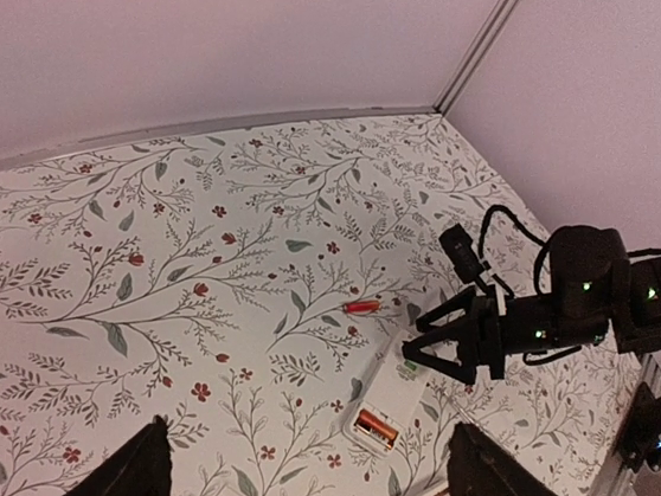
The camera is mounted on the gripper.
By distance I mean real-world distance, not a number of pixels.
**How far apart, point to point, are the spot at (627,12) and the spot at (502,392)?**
70.8 cm

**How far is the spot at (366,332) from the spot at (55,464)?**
33.3 cm

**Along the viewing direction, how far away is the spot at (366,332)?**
43.5 cm

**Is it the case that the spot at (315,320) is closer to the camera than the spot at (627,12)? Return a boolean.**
True

